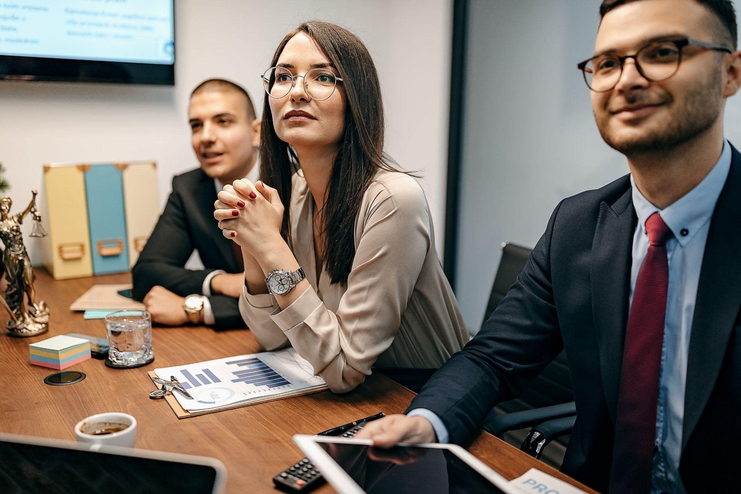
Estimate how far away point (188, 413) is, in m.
1.116
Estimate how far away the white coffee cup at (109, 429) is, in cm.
90.1
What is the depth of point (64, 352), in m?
1.327
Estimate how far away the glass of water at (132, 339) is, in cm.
133.8
